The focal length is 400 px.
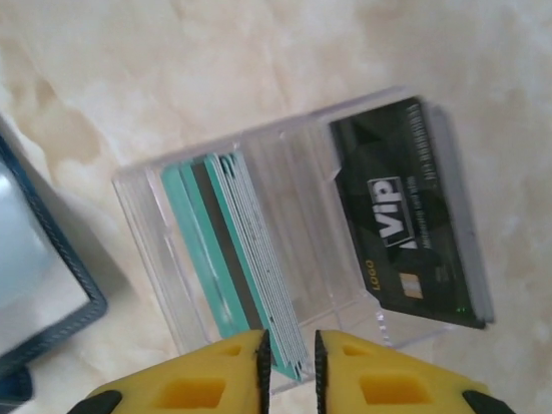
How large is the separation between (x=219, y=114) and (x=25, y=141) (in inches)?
3.33

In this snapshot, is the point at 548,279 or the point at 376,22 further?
the point at 548,279

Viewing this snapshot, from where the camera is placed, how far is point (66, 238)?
0.567 ft

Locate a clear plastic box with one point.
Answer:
(302,228)

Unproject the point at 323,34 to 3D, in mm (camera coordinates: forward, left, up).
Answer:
(201, -24, 89)

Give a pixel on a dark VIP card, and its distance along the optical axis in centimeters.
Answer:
(412, 217), 15.5 centimeters

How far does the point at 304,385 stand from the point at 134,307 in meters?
0.100

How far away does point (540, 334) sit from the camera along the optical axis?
0.847 feet

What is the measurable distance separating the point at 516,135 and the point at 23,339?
0.922ft

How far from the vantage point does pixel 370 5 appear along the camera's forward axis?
20.6 cm

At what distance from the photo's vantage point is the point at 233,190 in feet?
0.459

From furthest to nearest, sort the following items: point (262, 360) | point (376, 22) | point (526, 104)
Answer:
point (526, 104), point (376, 22), point (262, 360)

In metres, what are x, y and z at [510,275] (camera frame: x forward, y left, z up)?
(0.247, -0.151, -0.044)

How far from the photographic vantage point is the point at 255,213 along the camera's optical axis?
142 mm

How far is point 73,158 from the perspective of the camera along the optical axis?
0.582 ft

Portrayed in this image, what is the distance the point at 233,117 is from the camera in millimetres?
193

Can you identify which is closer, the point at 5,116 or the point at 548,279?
the point at 5,116

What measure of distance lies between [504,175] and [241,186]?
18.4cm

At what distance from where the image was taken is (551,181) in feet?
0.816
